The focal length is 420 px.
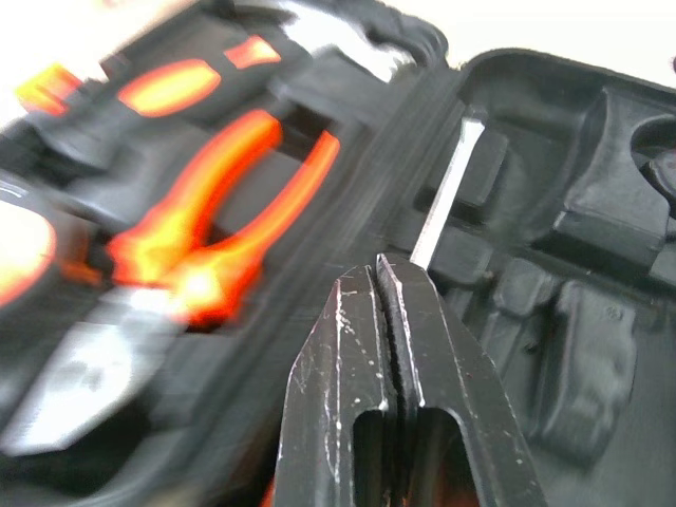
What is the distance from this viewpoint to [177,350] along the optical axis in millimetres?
113

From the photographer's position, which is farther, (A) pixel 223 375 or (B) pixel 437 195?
(B) pixel 437 195

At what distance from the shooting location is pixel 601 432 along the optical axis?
0.110 meters

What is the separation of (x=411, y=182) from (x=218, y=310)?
8.0 cm

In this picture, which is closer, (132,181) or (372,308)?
(372,308)

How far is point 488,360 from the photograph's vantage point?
6.2 centimetres

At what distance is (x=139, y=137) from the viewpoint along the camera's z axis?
0.159m

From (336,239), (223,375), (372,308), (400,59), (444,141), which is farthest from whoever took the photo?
(400,59)

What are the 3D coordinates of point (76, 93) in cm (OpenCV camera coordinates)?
(-10.7, -6.5, 16.6)

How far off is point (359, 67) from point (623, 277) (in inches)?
5.48

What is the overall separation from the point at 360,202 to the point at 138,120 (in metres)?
0.095

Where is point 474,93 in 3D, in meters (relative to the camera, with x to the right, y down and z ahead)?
(0.059, -0.071, 0.184)

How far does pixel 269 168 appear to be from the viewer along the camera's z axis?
0.522 feet

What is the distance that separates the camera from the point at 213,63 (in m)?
0.183

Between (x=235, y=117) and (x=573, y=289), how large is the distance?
141 millimetres

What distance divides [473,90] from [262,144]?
0.314ft

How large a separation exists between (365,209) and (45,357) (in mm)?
104

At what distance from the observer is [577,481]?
11.1cm

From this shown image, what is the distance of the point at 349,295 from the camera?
7.4 centimetres

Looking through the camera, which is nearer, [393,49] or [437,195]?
[437,195]

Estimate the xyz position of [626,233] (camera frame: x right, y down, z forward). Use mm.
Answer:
(99, -7, 143)

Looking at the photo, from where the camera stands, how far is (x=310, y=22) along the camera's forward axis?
21.1 cm

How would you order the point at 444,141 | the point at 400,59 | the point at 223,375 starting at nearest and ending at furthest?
the point at 223,375, the point at 444,141, the point at 400,59
